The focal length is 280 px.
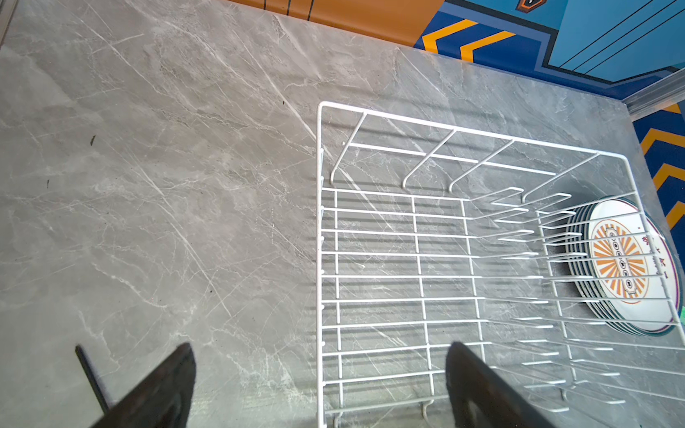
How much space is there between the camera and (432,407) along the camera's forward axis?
1.164ft

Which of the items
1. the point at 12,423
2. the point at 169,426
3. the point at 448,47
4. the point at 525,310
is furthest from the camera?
the point at 448,47

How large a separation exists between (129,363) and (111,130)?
0.238m

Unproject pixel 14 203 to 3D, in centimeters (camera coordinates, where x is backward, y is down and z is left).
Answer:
(-25.3, -1.0, 33.1)

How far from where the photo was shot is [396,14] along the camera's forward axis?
1.501ft

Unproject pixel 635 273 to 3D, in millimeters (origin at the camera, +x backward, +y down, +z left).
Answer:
(-491, 89, -473)

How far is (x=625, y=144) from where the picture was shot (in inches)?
24.91

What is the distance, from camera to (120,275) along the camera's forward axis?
27.2cm

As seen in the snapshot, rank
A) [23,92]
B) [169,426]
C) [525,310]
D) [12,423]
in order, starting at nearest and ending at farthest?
[169,426] < [12,423] < [23,92] < [525,310]

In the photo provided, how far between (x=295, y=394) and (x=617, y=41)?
0.780 m

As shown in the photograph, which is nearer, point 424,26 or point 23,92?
point 23,92

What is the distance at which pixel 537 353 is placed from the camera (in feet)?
1.398

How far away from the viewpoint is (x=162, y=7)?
35.1cm

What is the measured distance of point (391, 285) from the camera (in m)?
0.372

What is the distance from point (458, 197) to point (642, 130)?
1.984ft

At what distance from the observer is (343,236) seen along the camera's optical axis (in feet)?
1.196

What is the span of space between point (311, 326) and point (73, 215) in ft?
0.912

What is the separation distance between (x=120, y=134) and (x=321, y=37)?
0.313 meters

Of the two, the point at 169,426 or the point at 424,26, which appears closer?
the point at 169,426

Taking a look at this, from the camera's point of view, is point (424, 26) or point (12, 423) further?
point (424, 26)

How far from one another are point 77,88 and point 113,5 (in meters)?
0.124

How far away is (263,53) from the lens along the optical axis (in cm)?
38.7

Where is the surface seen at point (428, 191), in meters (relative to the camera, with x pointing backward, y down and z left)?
(-0.428, -0.033, -0.127)
